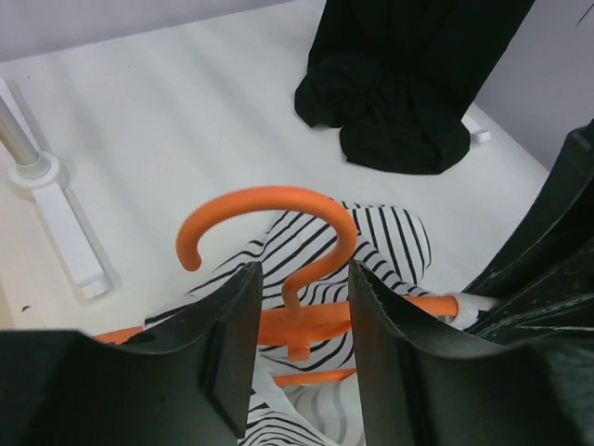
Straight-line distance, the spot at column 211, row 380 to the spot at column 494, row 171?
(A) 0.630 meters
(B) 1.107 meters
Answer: (A)
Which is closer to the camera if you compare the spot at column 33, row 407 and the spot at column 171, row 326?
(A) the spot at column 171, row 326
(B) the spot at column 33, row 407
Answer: (B)
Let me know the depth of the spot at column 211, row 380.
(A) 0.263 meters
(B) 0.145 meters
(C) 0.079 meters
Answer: (C)
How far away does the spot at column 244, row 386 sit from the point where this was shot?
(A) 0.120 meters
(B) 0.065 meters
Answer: (A)
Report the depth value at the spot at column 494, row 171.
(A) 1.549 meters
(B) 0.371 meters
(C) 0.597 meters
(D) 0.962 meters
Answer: (C)
